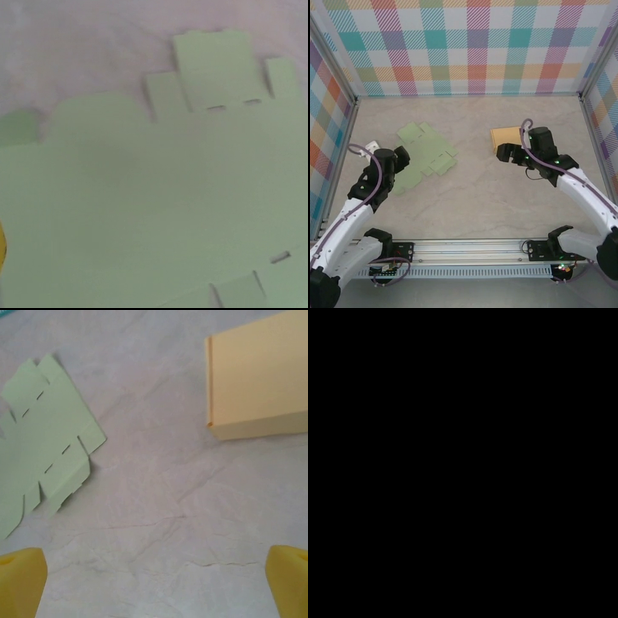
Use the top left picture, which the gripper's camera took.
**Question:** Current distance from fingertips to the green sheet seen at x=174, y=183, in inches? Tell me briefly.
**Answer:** roughly 7.6 inches

